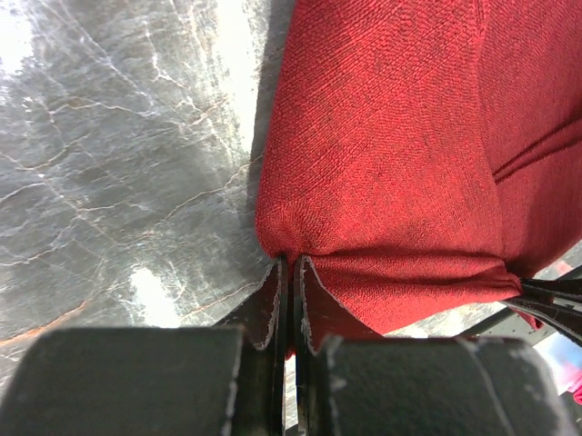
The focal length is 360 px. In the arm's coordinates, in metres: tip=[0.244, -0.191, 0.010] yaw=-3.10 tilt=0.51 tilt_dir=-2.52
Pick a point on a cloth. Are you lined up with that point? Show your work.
Cloth: pixel (423, 163)
Spot straight below the gripper: (289, 260)
Gap right in the picture: about 0.060 m
Gap up in the picture: about 0.035 m
Picture right, in the arm's axes = (cos(yaw), sin(yaw)) = (cos(-3.10), sin(-3.10)) = (-0.999, -0.042)
Picture up, in the arm's axes = (-sin(yaw), cos(yaw)) = (0.042, -0.999)
Move = gap right * picture right + gap up * picture up = 0.060 * (-0.999, -0.042) + 0.035 * (0.042, -0.999) = (-0.058, -0.037) m
Target = tip + move = (0.244, -0.191) + (-0.058, -0.037) = (0.186, -0.228) m
Length of the move = sqrt((-0.058)^2 + (-0.037)^2) = 0.069 m
Lined up (within 0.02 m)? 0.069 >= 0.02, so no
